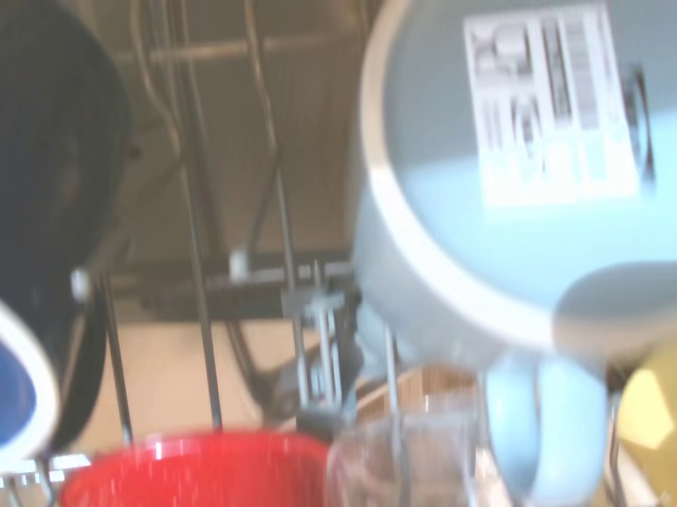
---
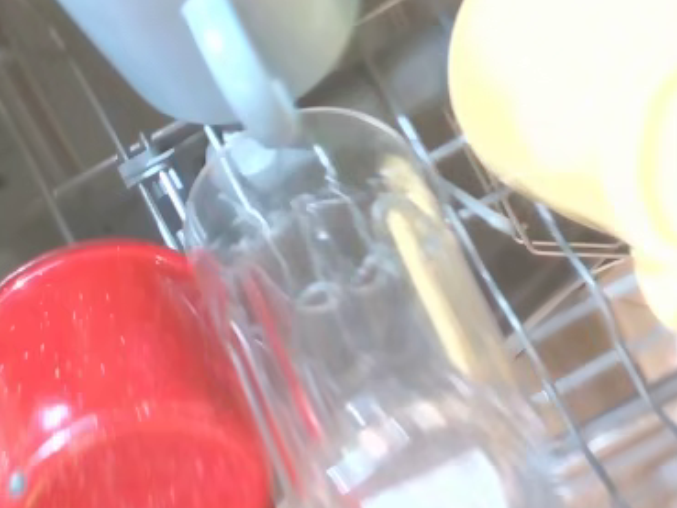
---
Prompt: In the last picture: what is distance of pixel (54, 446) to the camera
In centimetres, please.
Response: Pixel (54, 446) sits about 30.8 cm away.

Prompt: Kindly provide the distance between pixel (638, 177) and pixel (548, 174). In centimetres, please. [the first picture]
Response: Somewhere around 1.5 cm.

